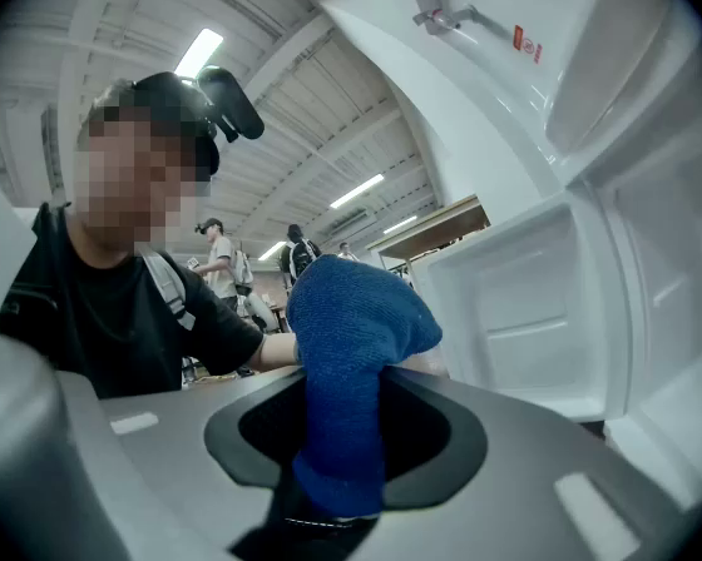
1. Locate the cloth with one point.
[346, 334]
2. Point [233, 289] and point [337, 182]: which of them is farther from the lens?
point [337, 182]
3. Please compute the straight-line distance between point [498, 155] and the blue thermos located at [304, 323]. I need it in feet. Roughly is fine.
The camera can't see the blue thermos from here.
4. Tell me the distance from the camera to point [357, 152]. I need it in feet. Roughly is fine.
roughly 9 feet
